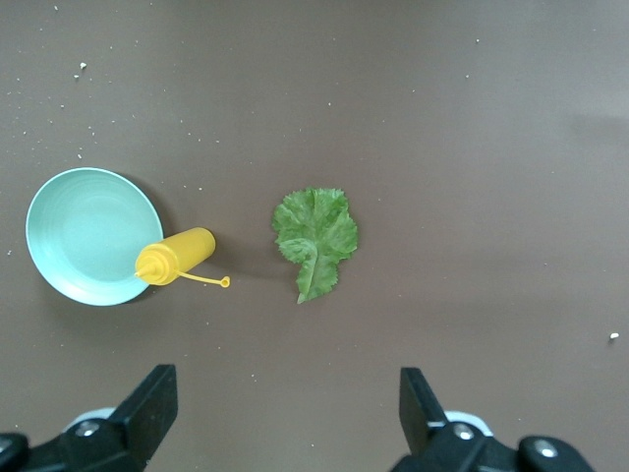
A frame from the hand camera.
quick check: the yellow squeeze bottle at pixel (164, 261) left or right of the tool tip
left

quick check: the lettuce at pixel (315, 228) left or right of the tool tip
right

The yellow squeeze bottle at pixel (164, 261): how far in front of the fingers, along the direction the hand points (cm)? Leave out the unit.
24.7

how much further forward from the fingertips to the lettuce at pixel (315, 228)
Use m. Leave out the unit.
0.380

